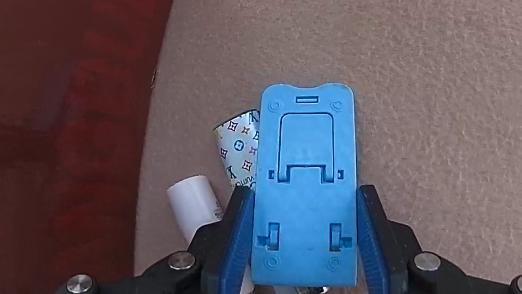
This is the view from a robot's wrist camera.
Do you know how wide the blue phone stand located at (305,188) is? 3.7 centimetres.
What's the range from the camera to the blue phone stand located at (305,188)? 12.0 centimetres.
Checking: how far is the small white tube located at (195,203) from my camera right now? 13.4 centimetres.
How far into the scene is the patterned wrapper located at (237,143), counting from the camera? 14.1 centimetres.
